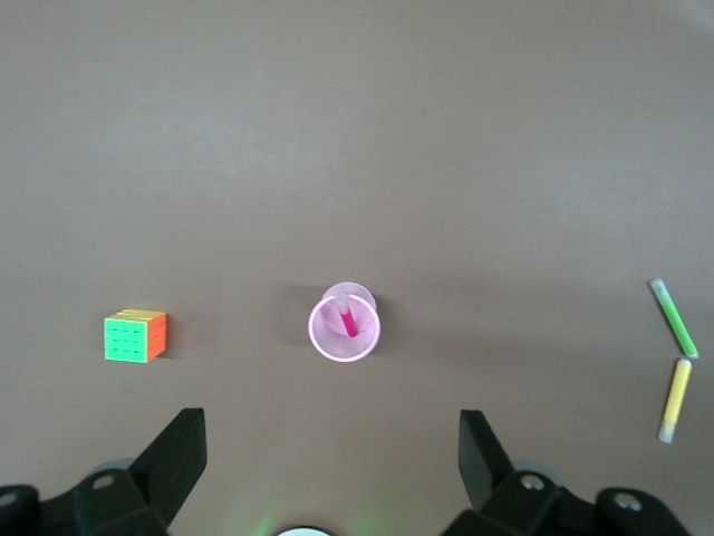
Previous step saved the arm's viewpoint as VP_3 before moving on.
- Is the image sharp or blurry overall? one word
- sharp
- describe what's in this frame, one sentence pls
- A pink cup with a pink marker inside sits between a colourful puzzle cube on the left and a green and a yellow marker on the right, with black gripper fingers at the bottom edge.
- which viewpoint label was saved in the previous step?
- VP_3
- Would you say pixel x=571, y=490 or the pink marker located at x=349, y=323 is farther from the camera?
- Pixel x=571, y=490
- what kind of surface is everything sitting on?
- plain grey-brown flat surface
